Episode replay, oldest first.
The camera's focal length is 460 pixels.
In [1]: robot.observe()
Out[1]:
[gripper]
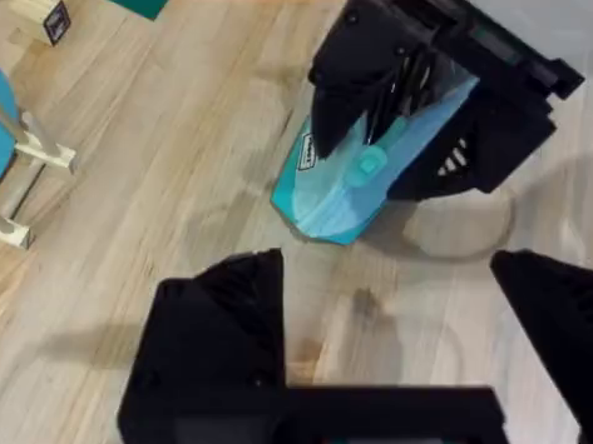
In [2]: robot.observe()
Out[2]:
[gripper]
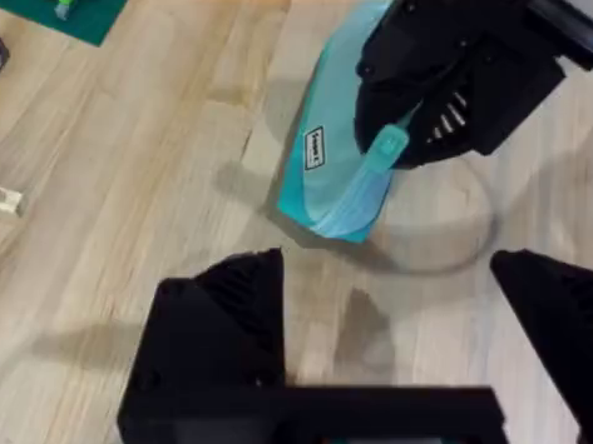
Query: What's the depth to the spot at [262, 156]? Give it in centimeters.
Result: About 39.7 cm
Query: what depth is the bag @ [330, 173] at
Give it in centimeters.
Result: About 31.2 cm
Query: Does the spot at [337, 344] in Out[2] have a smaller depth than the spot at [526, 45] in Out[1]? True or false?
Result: False
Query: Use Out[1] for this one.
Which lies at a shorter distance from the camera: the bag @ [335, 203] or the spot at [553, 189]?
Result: The bag @ [335, 203]
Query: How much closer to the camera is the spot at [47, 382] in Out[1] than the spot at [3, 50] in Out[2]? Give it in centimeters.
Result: 5.5 cm
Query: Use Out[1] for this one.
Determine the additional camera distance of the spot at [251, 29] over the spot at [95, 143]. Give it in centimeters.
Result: About 6.4 cm
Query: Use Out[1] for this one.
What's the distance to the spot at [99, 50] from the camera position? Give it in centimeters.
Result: About 39.7 cm
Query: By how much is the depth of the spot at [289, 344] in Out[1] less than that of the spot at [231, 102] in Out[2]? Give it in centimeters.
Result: 5.6 cm
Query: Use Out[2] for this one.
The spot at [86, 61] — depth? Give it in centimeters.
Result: About 39.0 cm
